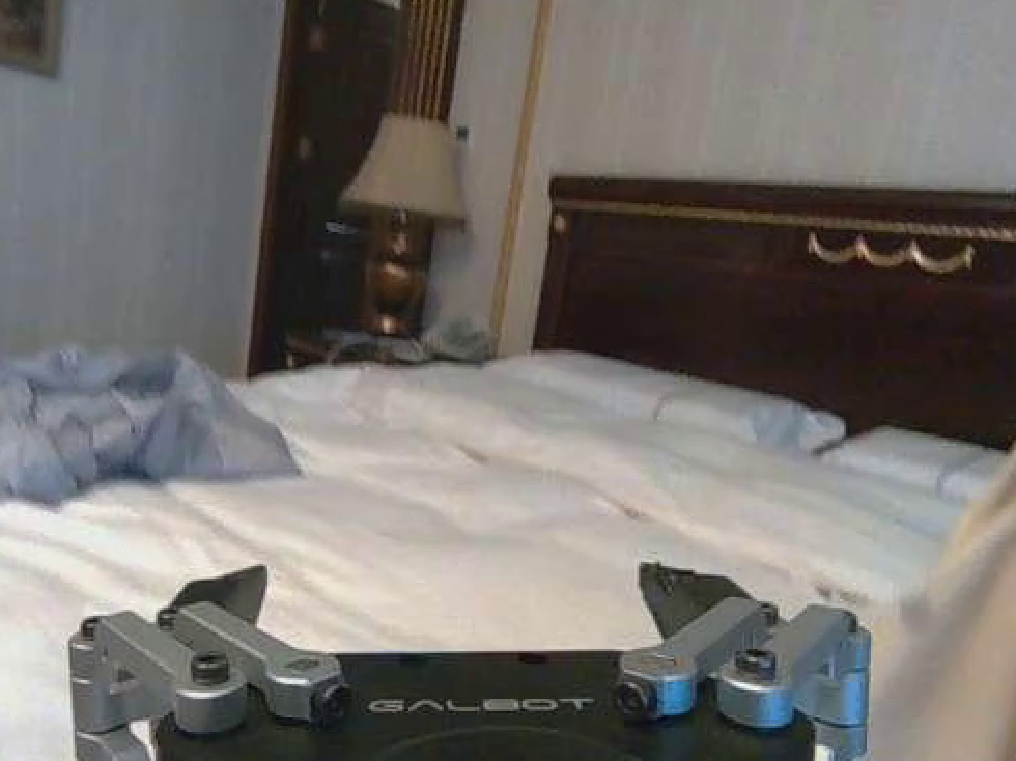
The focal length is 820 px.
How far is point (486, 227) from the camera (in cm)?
279.8
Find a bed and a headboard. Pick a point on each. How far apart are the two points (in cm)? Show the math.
Bed: pixel (370, 488), depth ≈ 109.8 cm
Headboard: pixel (803, 283), depth ≈ 197.6 cm
Difference across the image ≈ 108.4 cm
Depth difference = 197.6 − 109.8 = 87.8 cm
Distance = √(difference across the image² + depth difference²) = √(108.4² + 87.8²) = 139.5 cm
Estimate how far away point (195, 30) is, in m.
3.463
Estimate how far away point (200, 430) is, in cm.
105.0
